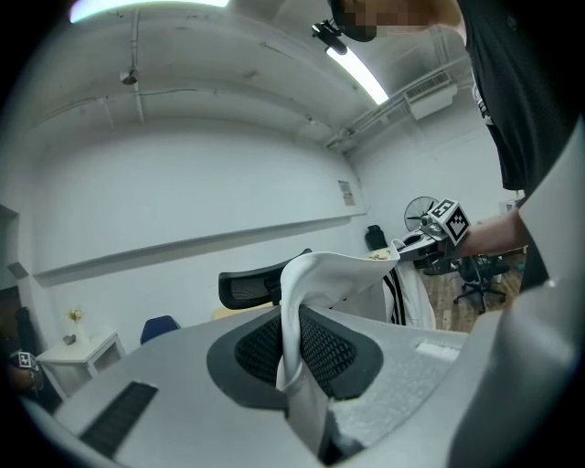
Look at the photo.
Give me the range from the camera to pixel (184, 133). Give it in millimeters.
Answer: Roughly 1168 millimeters.
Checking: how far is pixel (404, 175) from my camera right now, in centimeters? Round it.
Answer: Close to 225 centimeters.
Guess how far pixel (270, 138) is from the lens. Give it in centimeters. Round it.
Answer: About 186 centimeters.
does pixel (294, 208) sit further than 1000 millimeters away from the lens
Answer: yes
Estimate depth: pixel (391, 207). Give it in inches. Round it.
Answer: Around 102 inches.
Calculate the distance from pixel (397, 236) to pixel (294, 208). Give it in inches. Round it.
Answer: My estimate is 94 inches.
